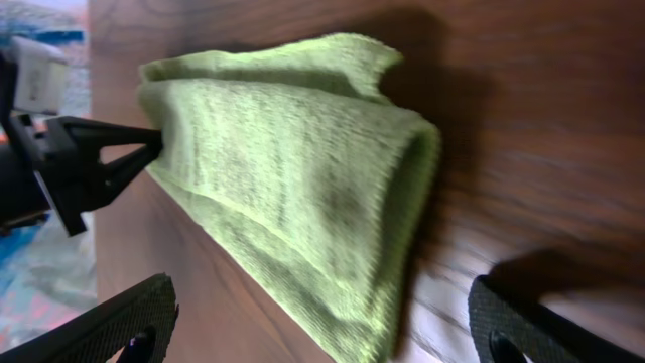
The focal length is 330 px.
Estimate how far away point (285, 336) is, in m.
0.169
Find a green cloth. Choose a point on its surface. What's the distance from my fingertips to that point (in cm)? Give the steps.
Where the fingertips would meet: at (318, 300), depth ~ 9.5 cm
Green cloth: at (292, 117), depth ~ 12.8 cm
Ahead = object depth - fingertip depth = 12.8 - 9.5 = 3.3 cm
Right of the fingertips ~ -1.0 cm
Down from the fingertips ~ -5.9 cm
Distance = sqrt(ahead**2 + right**2 + down**2) = sqrt(3.3**2 + (-1.0)**2 + (-5.9)**2) = 6.8 cm
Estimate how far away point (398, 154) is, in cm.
9.4
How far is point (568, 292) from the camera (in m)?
0.076
